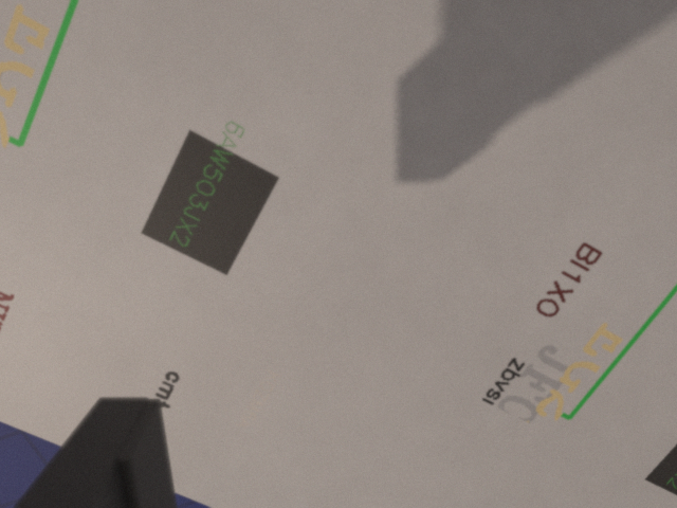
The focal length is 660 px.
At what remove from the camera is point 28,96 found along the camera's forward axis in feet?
0.487

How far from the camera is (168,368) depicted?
17.5 cm

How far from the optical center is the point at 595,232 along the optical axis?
157mm

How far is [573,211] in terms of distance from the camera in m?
0.155

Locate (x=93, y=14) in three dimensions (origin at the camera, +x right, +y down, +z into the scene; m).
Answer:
(-0.052, -0.051, 0.141)

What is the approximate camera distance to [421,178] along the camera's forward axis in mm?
153

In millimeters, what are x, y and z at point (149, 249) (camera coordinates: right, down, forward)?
(-46, -1, 162)

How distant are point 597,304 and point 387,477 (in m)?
0.076

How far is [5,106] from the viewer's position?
14.9 cm

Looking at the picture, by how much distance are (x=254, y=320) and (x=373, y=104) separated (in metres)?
0.062

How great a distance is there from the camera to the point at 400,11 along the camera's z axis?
0.457 ft

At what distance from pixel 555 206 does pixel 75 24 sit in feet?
0.377

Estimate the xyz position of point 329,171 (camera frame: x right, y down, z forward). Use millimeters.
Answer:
(-2, -19, 153)

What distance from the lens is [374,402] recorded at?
0.178 meters

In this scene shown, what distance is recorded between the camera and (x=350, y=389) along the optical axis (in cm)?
17.6
